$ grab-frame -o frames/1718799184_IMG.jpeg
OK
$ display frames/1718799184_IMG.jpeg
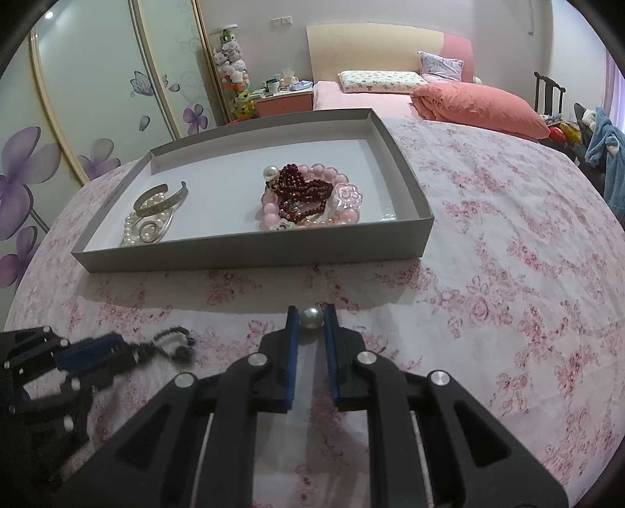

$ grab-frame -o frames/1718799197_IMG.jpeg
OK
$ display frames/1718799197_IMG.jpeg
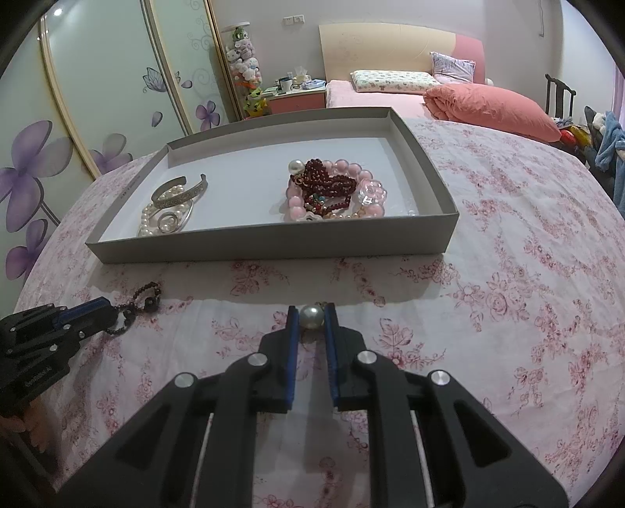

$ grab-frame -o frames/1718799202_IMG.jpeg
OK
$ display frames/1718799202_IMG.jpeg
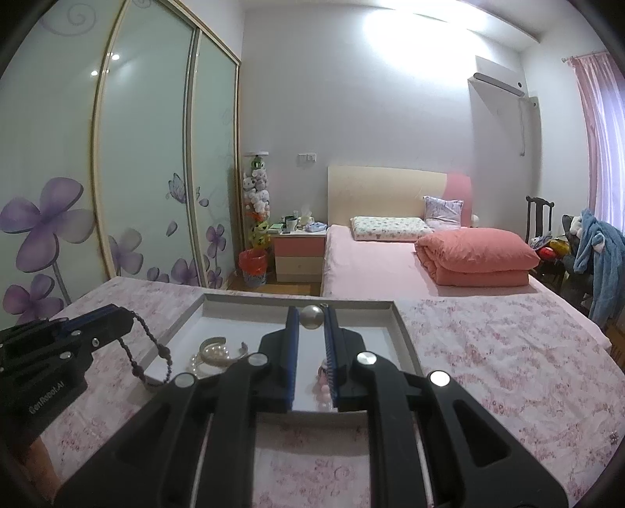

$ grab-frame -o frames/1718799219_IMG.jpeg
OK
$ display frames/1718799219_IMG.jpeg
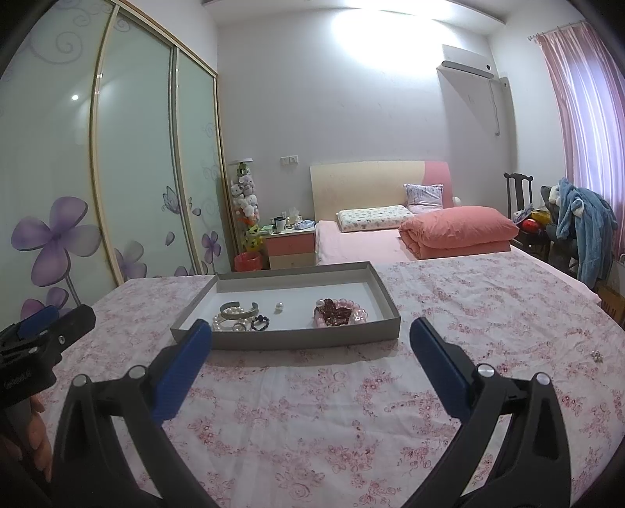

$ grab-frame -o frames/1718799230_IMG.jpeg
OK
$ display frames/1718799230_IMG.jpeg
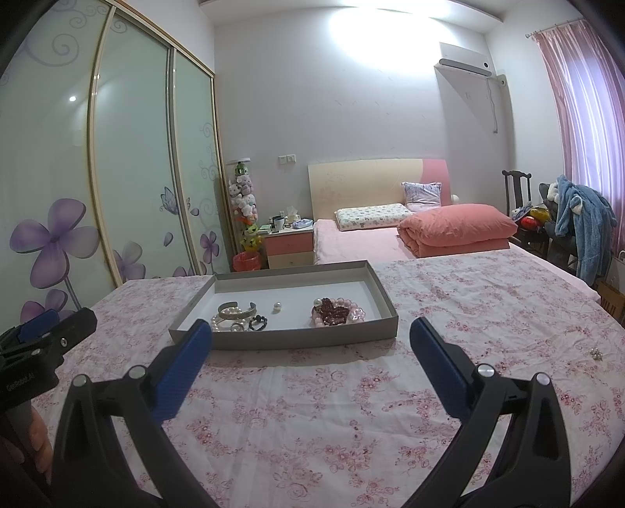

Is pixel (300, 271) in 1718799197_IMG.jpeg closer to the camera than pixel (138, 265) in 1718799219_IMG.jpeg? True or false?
True
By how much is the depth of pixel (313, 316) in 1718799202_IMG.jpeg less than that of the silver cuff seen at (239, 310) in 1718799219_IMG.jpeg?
26.3 cm
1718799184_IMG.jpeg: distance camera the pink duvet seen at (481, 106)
Roughly 72.0 cm
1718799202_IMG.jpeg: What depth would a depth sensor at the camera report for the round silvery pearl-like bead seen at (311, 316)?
Roughly 12.0 cm
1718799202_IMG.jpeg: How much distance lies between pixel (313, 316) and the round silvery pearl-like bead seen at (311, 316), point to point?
Roughly 0.1 cm
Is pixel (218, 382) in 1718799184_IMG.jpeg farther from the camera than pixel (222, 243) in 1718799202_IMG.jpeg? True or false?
False
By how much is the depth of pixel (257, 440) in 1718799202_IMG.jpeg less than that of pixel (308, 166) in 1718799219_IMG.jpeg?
209.5 cm
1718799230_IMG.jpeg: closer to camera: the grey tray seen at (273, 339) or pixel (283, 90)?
The grey tray seen at (273, 339)
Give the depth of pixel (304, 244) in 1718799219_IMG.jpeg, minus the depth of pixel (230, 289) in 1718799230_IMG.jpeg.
166.1 cm
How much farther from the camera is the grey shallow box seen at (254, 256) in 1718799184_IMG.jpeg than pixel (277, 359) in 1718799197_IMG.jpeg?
6.2 cm
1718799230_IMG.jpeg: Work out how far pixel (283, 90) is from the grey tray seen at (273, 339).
Roughly 249.3 cm
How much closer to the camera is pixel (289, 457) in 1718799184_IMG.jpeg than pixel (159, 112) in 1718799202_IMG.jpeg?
92.1 cm
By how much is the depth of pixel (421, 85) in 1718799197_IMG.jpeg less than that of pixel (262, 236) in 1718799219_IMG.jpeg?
94.6 cm
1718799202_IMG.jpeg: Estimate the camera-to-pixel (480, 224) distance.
Roughly 213.1 cm
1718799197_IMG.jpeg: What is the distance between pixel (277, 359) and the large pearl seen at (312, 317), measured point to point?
Roughly 4.1 cm
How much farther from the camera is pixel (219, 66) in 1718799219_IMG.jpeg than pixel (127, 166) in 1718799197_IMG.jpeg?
151.8 cm
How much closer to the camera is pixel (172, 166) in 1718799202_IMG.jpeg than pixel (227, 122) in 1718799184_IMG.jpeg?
72.9 cm
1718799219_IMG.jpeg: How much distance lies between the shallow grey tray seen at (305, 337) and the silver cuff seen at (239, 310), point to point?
Roughly 14.7 cm
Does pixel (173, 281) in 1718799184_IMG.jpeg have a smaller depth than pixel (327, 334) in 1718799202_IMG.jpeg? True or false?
False
